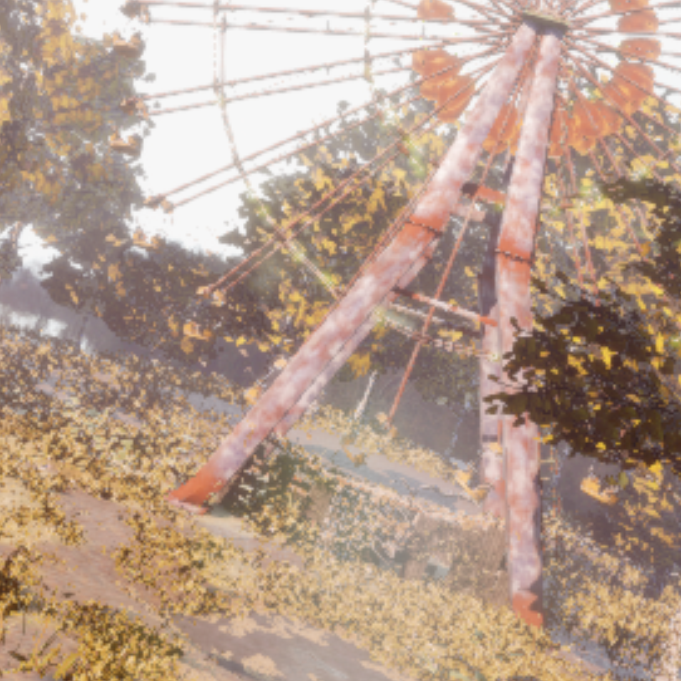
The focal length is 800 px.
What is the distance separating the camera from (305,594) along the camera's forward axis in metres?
27.5

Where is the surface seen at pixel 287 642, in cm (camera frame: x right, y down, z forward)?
(-158, 850, 2293)

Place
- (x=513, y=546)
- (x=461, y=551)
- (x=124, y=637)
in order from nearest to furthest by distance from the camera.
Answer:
(x=124, y=637)
(x=513, y=546)
(x=461, y=551)

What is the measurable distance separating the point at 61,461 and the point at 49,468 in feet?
8.10

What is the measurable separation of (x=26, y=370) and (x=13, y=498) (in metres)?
34.7

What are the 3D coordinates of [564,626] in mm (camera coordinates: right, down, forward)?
(10659, 13848, 40334)

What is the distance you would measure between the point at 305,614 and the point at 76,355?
1858 inches

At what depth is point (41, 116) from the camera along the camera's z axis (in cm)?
5965

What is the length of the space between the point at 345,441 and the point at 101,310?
34.7 metres

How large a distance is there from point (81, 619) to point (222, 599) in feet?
26.1

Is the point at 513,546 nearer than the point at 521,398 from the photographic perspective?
No

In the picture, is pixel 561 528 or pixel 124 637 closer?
pixel 124 637

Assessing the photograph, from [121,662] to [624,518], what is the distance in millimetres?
48930

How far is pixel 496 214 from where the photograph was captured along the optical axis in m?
42.6

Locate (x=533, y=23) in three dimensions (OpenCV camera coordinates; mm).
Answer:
(9174, -15289, 39088)

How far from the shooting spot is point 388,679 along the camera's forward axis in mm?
23127

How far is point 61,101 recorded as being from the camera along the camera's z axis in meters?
60.2

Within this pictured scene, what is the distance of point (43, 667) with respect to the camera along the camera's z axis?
556 inches

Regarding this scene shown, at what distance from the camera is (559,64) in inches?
1534

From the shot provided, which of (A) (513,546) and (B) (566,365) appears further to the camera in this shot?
(A) (513,546)

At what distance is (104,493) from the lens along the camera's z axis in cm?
2904

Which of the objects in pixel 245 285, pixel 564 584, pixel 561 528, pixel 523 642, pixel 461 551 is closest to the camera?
pixel 523 642

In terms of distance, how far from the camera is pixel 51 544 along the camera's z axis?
20.9m
